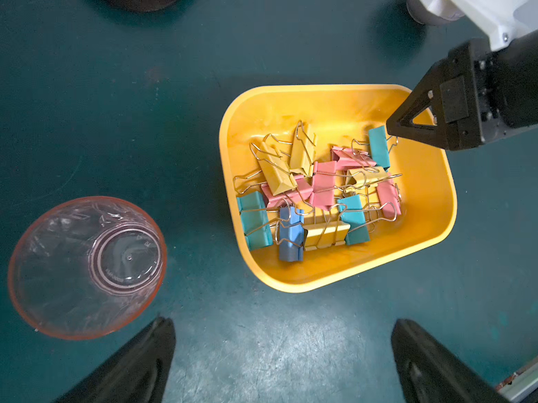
For the storage box at pixel [423, 201], what's the left/right correction for the gripper in centimetres?
right by 16.9
What's the approach-axis offset to the storage box at pixel [423, 201] from the fingertips in centimetres? Digits only.
18.8
